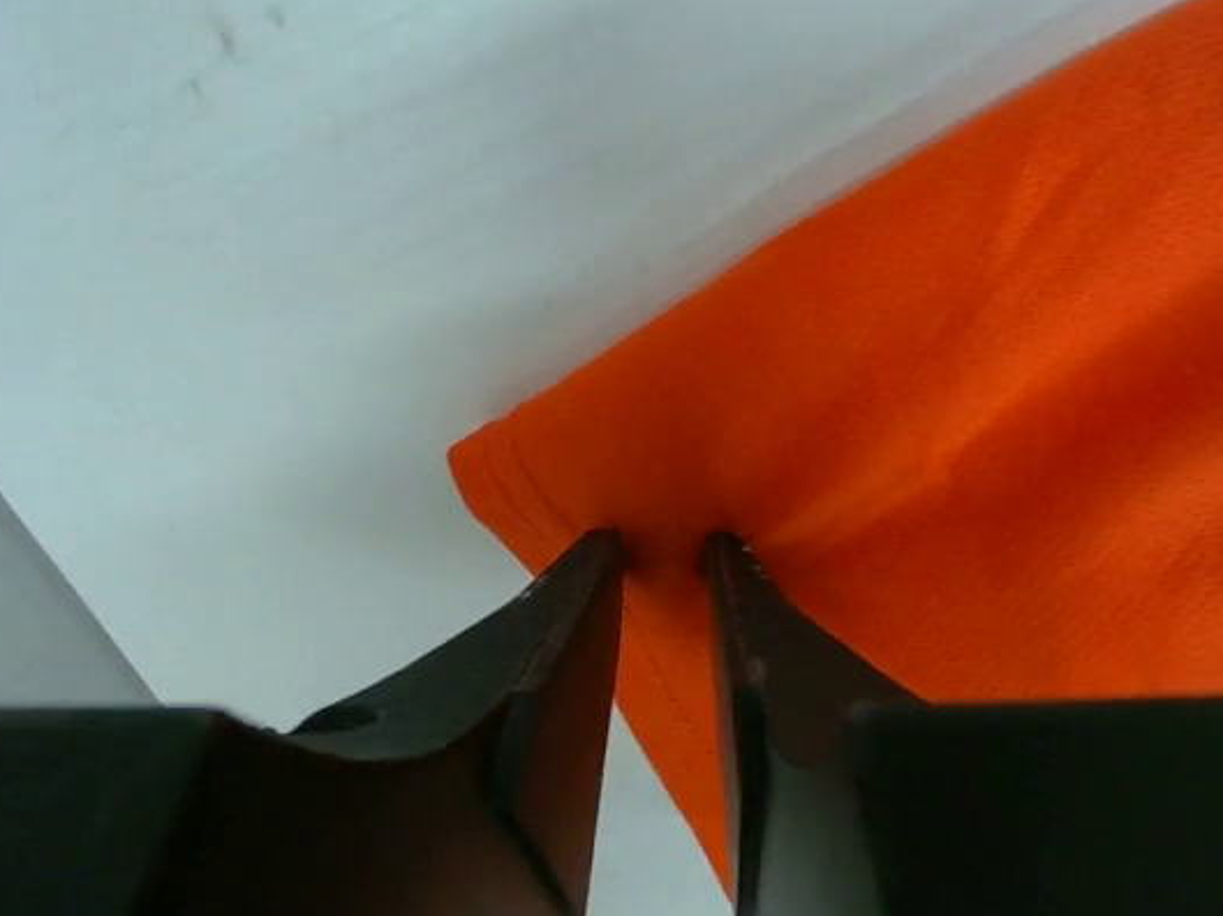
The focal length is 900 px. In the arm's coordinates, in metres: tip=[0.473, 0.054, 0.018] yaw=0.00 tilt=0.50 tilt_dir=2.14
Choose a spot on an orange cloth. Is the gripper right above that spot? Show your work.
Orange cloth: pixel (1071, 415)
Going straight down, the gripper lands at: (659, 552)
Gap right in the image ≈ 0.059 m
Gap up in the image ≈ 0.032 m
Image right, in the arm's axes = (cos(yaw), sin(yaw)) = (cos(0.00), sin(0.00)) = (1.000, 0.000)
Image up, in the arm's axes = (-sin(yaw), cos(yaw)) = (0.000, 1.000)
Move = gap right × image right + gap up × image up = 0.059 × (1.000, 0.000) + 0.032 × (0.000, 1.000) = (0.059, 0.032) m
New position = tip + move = (0.473, 0.054) + (0.059, 0.032) = (0.532, 0.086) m
Distance to move = √(0.059² + 0.032²) = 0.067 m
Lined up (within 0.02 m)? 0.067 ≥ 0.02, so no
